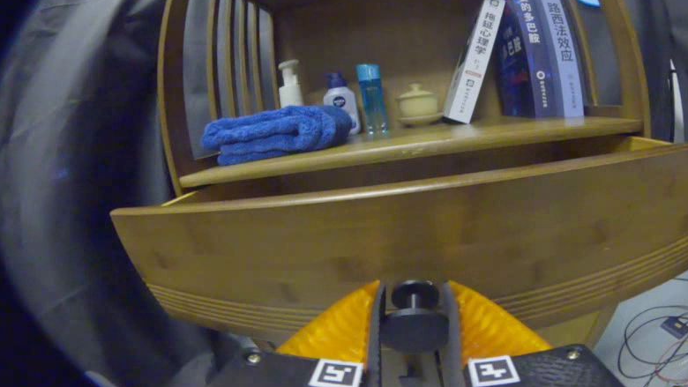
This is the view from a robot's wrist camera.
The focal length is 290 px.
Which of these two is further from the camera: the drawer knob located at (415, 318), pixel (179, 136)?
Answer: pixel (179, 136)
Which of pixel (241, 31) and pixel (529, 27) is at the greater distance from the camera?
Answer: pixel (241, 31)
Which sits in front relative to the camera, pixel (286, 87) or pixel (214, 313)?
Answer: pixel (214, 313)
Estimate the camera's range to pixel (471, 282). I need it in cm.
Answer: about 14.4cm
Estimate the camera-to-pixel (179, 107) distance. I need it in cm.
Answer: about 30.5cm
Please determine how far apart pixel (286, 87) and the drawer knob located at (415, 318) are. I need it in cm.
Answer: about 52.4cm
